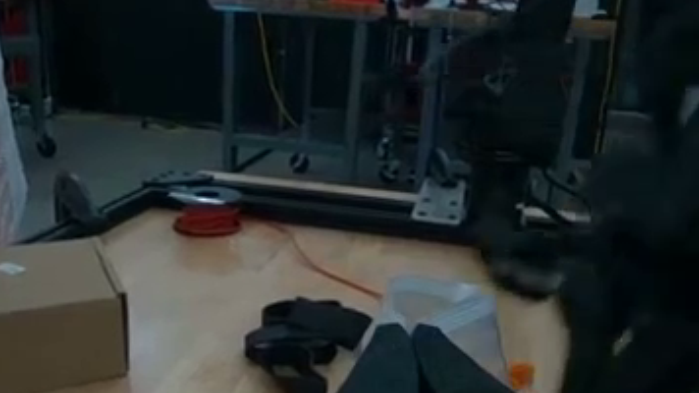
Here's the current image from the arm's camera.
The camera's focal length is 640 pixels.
Query: In this picture, how far from the camera is the spot at pixel (660,169) in cm?
Result: 25.5
Query: the spot at pixel (517,140) further from lens than the spot at pixel (61,352)
Result: yep
Query: Estimate the camera's range to the spot at pixel (519,79). Report lengths in cm.
Result: 56.6
Query: In three-dimensional space, how far apart are the spot at pixel (360,16) and the spot at pixel (517,140) in cm?
Result: 223.9
Query: Can you see whether the spot at pixel (36,44) or the spot at pixel (582,14) is farther from the camera?
Result: spot at pixel (36,44)
Query: Range to the spot at pixel (360,16) in cm?
Result: 271.2
Query: Please give distance of the spot at pixel (36,44) from the spot at pixel (519,79). Report lengths in cm.
Result: 376.8
